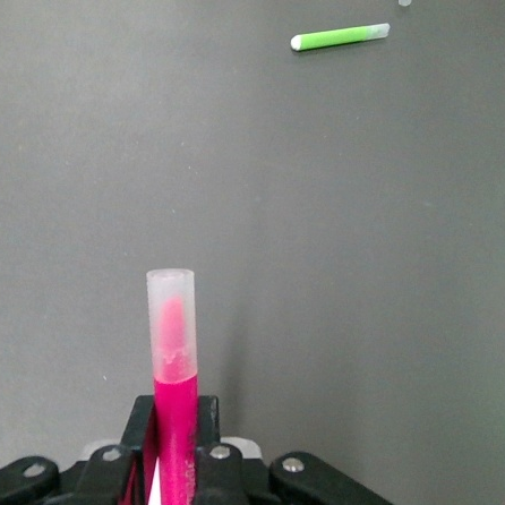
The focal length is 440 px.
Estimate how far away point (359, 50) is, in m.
0.523
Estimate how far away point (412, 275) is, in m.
0.424
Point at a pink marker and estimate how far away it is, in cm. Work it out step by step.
Pixel: (171, 288)
Edges: (155, 407), (196, 405)
Apparent size = √((196 − 155)² + (407 − 405)²) = 41 px
Physical size ≈ 1.4 cm
Depth = focal length × physical size ÷ apparent size = 440 × 1.4 ÷ 41 = 15.0 cm
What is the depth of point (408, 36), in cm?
54.6
